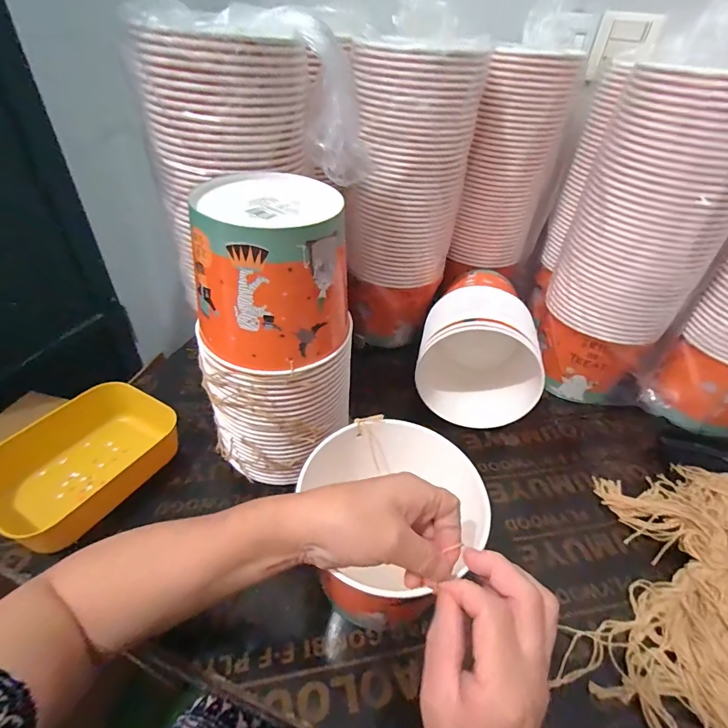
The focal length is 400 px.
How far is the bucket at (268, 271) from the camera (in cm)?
39.0
